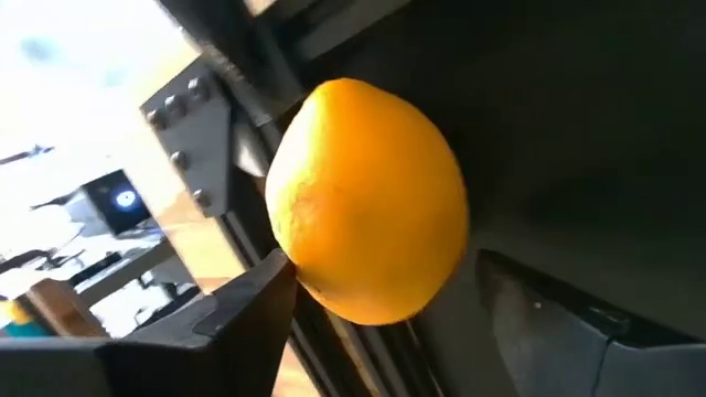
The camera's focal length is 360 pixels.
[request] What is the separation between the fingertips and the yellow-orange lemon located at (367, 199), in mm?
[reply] Close to 35 mm.
